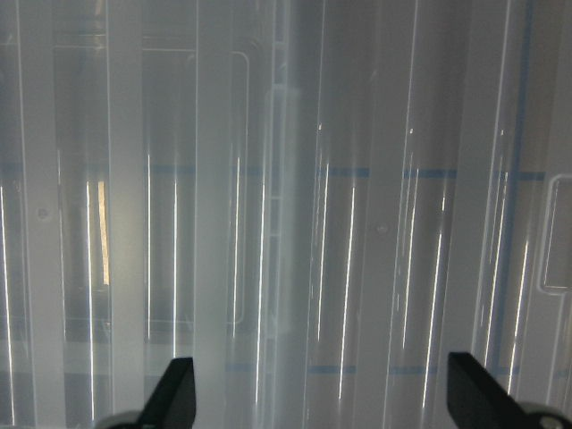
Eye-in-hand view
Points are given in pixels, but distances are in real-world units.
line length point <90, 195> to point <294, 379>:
32.0 centimetres.
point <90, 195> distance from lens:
46.7 centimetres.
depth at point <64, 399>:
50.0 centimetres.
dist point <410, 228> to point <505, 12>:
25.4 centimetres.
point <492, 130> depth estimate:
46.4 centimetres.
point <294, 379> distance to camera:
50.2 centimetres.
